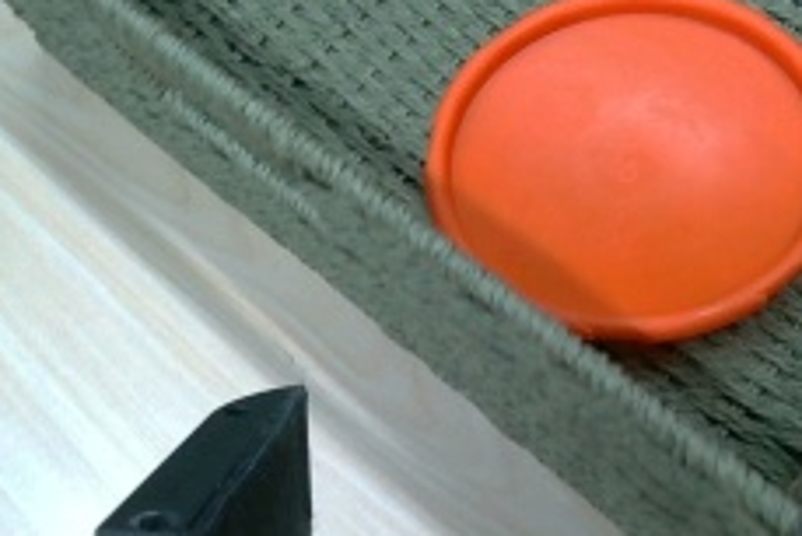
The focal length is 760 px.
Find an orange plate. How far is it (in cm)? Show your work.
Location: (639, 155)
Opposite edges: (493, 39), (796, 272)
Apparent size = √((796 - 493)² + (272 - 39)²) = 382 px
True size ≈ 14.4 cm
Depth = focal length · true size / apparent size = 760 · 14.4 / 382 = 28.6 cm
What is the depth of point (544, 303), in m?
0.262
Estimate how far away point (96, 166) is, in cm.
32.9
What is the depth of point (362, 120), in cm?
31.4
